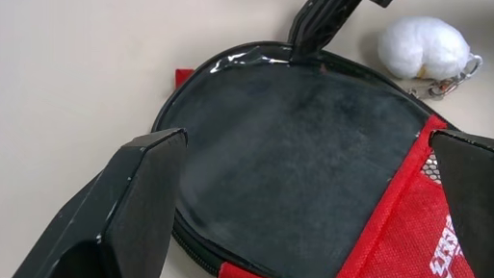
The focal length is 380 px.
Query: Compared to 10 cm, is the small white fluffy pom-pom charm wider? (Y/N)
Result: N
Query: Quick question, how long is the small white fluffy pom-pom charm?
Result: around 6.3 cm
